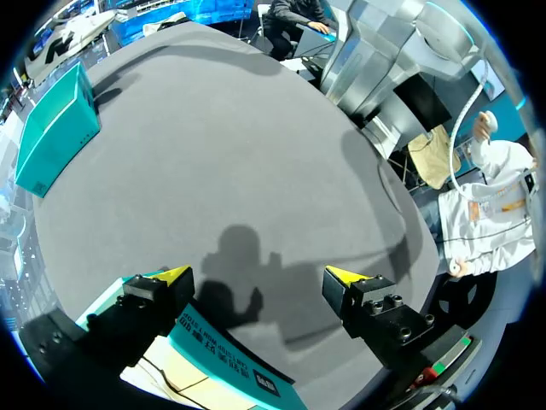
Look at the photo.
What's the distance from my viewpoint to point column 174, row 73?
Around 39.2 centimeters.
In this image, is point column 314, row 321 over 22 centimeters away from the camera?
Yes
Distance of point column 207, row 149 relative to point column 143, row 270?
~27.1 centimeters
Tell me if point column 318, row 275 is nearer to the camera than 70 centimeters.
Yes
What depth does the camera see point column 278, row 289 at?
Point column 278, row 289 sits about 30.3 centimeters away.
Farther one, point column 207, row 149 or point column 302, row 319?
Point column 207, row 149 is further away.
Looking at this photo, what's the depth of point column 143, row 270?
Depth: 25.7 centimeters.
Can you estimate how far point column 174, row 73 is from point column 318, row 275?
Somewhere around 67.2 centimeters.
